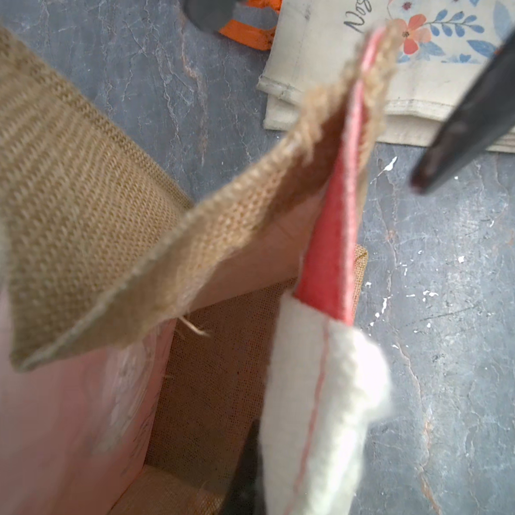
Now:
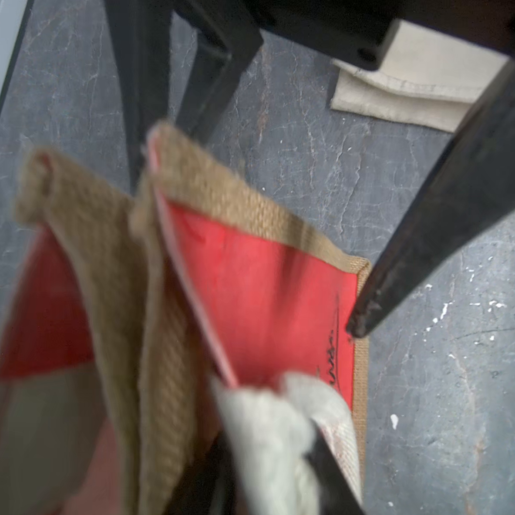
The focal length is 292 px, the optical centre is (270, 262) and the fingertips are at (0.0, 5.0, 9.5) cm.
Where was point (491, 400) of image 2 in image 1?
[433, 383]
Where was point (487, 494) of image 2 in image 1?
[439, 471]
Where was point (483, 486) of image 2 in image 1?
[435, 463]
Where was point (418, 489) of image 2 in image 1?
[377, 476]
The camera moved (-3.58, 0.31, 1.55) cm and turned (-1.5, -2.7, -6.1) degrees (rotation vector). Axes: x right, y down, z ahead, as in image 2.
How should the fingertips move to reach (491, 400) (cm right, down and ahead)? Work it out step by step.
In image 1: (433, 383)
Lens distortion: small
With the camera's turn undone = (433, 383) rotated by (1.5, 2.7, 6.1) degrees = (436, 395)
Parallax in x = 436 − 491 = -55 px
Pixels from centre = 436 − 270 = 166 px
Depth = (focal length × move right − pixels from centre × move ahead) / parallax = (292 × (-3.58) − 166 × 1.55) / (-55) = (-1045.36 − 257.3) / (-55) = -1302.66 / (-55) = 23.7 cm
Right of the camera ≈ 17.9 cm
Down from the camera ≈ 10.6 cm
From the fingertips = (right, down, depth) − fingertips = (17.9, 10.6, 23.7) − (0.0, 5.0, 9.5) = (17.9, 5.6, 14.2) cm
Between the fingers? no
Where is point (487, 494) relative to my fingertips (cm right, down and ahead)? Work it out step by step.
In image 1: (439, 471)
Lens distortion: small
With the camera's turn undone = (439, 471) rotated by (1.5, 2.7, 6.1) degrees = (431, 483)
Parallax in x = 431 − 487 = -56 px
Pixels from centre = 431 − 270 = 161 px
Depth = (focal length × move right − pixels from centre × move ahead) / parallax = (292 × (-3.58) − 161 × 1.55) / (-56) = (-1045.36 − 249.55) / (-56) = -1294.91 / (-56) = 23.1 cm
Right of the camera ≈ 17.2 cm
Down from the camera ≈ 17.2 cm
From the fingertips = (right, down, depth) − fingertips = (17.2, 17.2, 23.1) − (0.0, 5.0, 9.5) = (17.2, 12.2, 13.6) cm
Between the fingers? no
